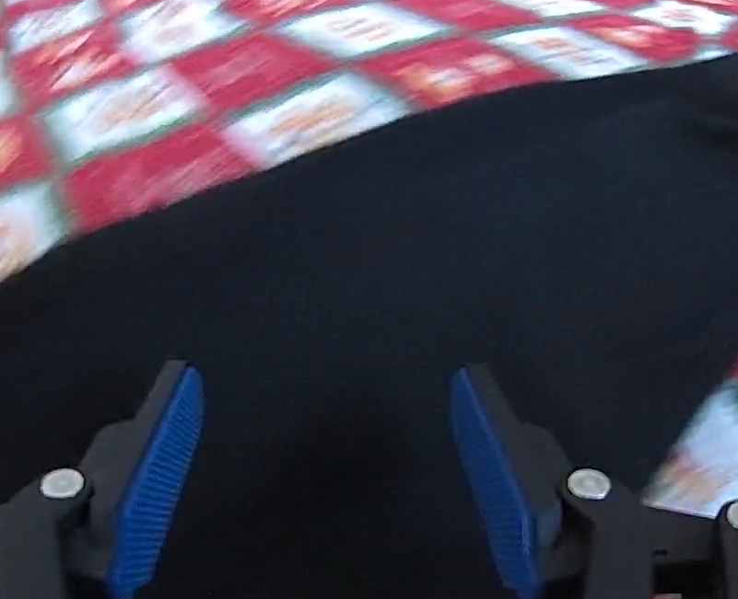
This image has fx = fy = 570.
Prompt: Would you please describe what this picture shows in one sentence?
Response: A gripper with blue ridged pads is held over a piece of dark fabric lying on a red and white checked cloth.

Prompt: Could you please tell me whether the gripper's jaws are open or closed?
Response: The gripper's jaws are open.

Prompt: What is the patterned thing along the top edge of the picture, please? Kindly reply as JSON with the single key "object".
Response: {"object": "checked cloth"}

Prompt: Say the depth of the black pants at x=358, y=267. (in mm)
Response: It's about 170 millimeters away.

